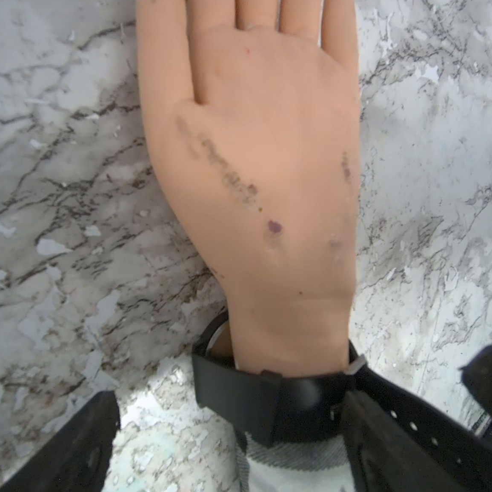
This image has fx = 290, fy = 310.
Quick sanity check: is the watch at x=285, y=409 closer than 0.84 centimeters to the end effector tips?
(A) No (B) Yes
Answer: A
